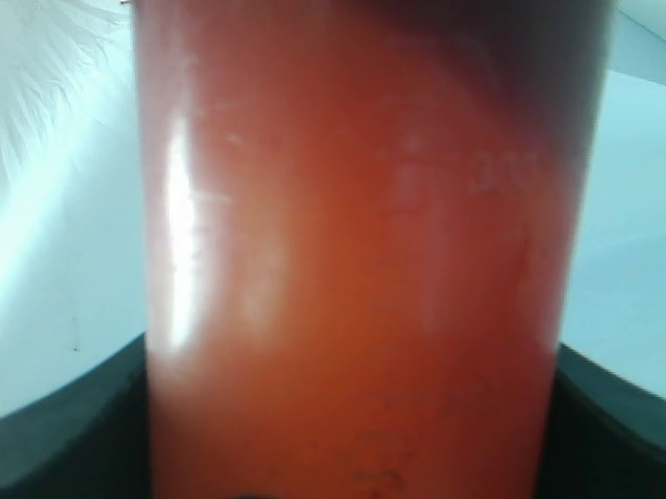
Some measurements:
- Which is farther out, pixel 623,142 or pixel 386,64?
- Pixel 623,142
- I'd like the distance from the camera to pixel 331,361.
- ~6.5 centimeters
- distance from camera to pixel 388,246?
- ~6.2 centimeters
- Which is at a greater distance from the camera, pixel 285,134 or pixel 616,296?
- Pixel 616,296
